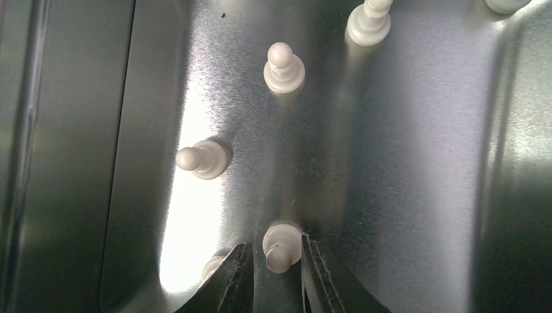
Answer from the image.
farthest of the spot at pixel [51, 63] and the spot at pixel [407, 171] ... the spot at pixel [407, 171]
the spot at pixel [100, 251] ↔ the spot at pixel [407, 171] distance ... 0.131 meters
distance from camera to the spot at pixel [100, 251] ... 0.118 meters
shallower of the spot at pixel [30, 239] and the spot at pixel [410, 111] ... the spot at pixel [30, 239]
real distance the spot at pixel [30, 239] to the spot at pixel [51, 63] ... 0.054 meters
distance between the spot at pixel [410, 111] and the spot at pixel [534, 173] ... 0.051 meters
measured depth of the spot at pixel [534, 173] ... 0.104 meters
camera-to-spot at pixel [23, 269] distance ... 0.085 meters
